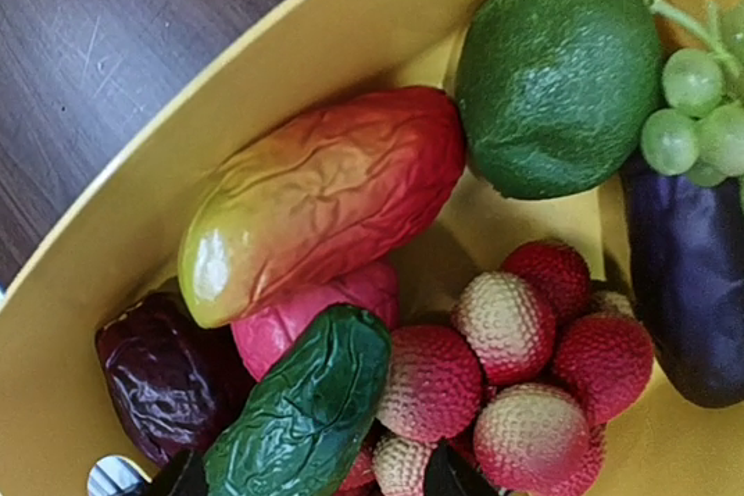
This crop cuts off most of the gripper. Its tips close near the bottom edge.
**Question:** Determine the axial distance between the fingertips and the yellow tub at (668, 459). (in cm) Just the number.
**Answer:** 2.2

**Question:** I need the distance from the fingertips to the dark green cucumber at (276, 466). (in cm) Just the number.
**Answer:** 2.9

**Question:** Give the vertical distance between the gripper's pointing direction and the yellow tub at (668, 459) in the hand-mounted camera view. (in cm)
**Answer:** 5.4 down

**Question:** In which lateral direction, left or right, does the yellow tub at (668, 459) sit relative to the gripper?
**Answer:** right

